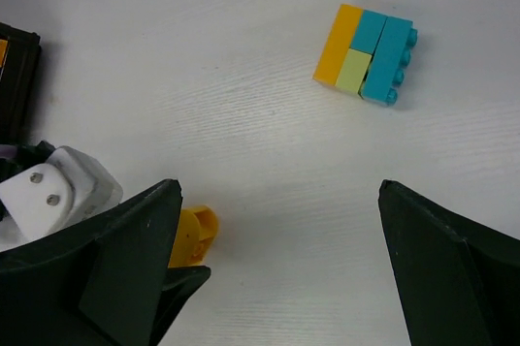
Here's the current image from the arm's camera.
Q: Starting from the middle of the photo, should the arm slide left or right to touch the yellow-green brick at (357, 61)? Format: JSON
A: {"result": "right"}
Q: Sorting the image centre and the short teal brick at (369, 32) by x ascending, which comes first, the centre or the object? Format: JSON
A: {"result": "the centre"}
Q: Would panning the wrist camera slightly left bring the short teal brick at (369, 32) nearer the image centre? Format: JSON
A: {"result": "no"}
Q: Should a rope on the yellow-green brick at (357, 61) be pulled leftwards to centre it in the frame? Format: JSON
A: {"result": "yes"}
